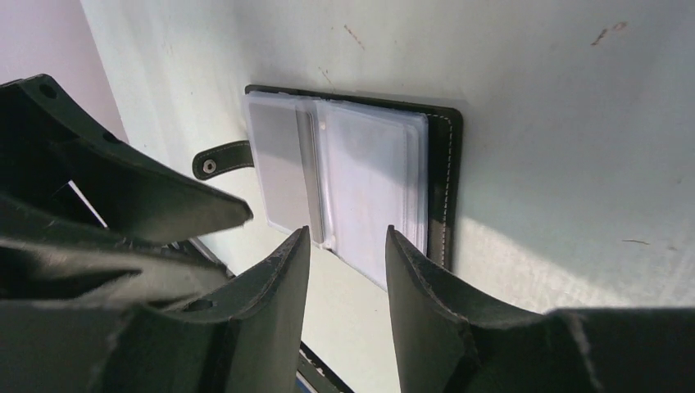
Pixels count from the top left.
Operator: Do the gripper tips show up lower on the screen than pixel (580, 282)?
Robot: No.
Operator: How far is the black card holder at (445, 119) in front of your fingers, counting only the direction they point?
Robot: Something like 0.027 m.
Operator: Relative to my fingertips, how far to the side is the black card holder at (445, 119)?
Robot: Best guess: 0.038 m right.
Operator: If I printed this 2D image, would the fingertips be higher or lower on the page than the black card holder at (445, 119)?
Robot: In the 2D image, the fingertips appear lower than the black card holder at (445, 119).
